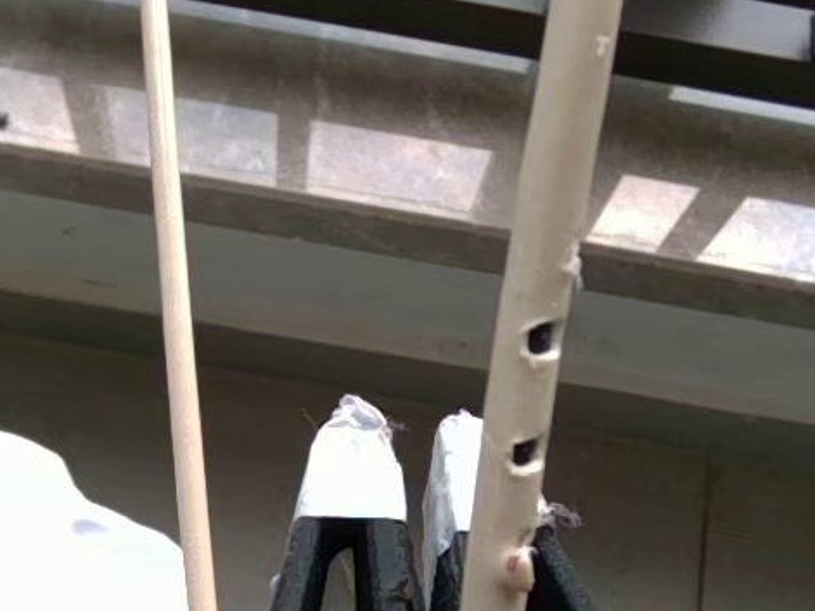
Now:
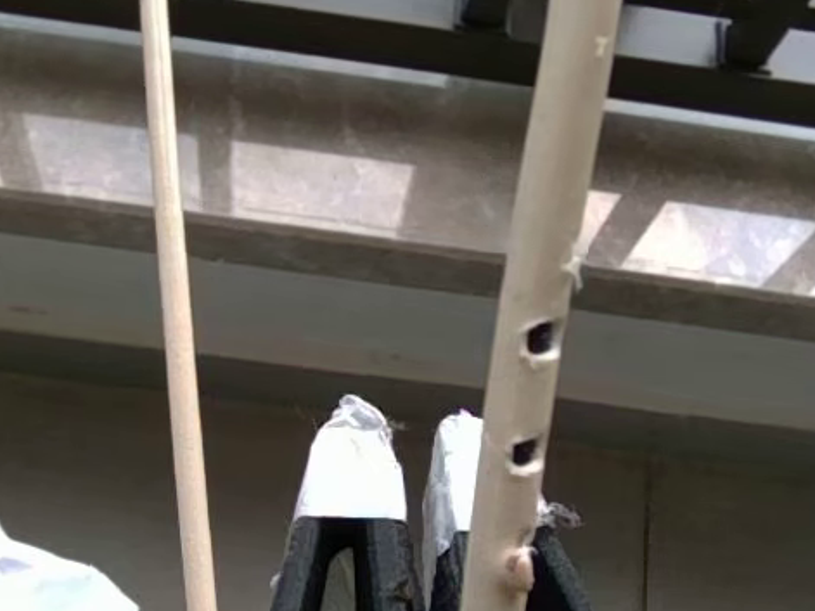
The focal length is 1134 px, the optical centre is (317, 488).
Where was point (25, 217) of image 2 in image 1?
[106, 187]
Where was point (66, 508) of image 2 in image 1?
[138, 474]
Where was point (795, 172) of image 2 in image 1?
out of view
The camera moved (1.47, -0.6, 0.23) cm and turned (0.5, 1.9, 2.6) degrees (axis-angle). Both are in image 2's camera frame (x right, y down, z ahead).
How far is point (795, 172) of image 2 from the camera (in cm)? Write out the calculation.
Match in image 1: out of view, so can't triangulate
Depth by eye ≈ 56.5 cm
